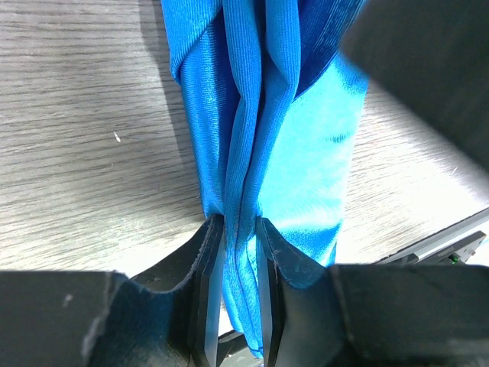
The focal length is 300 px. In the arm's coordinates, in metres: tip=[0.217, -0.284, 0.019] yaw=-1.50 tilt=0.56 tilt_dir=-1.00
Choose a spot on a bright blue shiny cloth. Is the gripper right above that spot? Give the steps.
Bright blue shiny cloth: at (273, 99)
Going straight down, the gripper lands at: (238, 221)
Gap right in the picture ≈ 0.005 m
Gap up in the picture ≈ 0.067 m
Picture right, in the arm's axes = (cos(yaw), sin(yaw)) = (cos(-1.50), sin(-1.50)) = (0.071, -0.997)
Picture up, in the arm's axes = (-sin(yaw), cos(yaw)) = (0.997, 0.071)
Move = gap right · picture right + gap up · picture up = 0.005 · (0.071, -0.997) + 0.067 · (0.997, 0.071) = (0.067, 0.000) m
New position = tip + move = (0.217, -0.284) + (0.067, 0.000) = (0.284, -0.284) m
Distance to move = √(0.067² + 0.000²) = 0.067 m
Lined up (within 0.02 m)? 0.067 ≥ 0.02, so no
